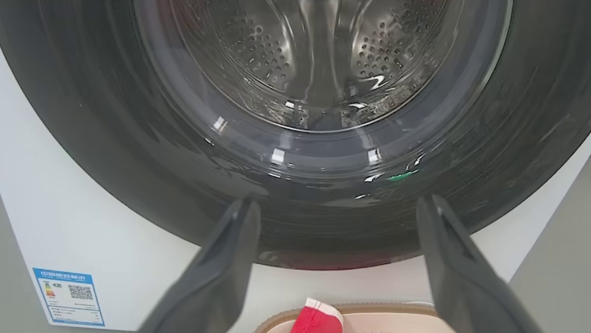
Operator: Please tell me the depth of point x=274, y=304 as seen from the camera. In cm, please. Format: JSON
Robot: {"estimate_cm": 54.2}
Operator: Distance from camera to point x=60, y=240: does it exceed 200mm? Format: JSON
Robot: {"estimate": true}
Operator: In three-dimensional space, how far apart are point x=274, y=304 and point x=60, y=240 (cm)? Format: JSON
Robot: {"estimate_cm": 27.2}
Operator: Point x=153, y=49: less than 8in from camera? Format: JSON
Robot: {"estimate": false}
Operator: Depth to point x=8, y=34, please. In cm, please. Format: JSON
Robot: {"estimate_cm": 33.0}
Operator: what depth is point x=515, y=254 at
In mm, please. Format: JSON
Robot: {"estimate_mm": 486}
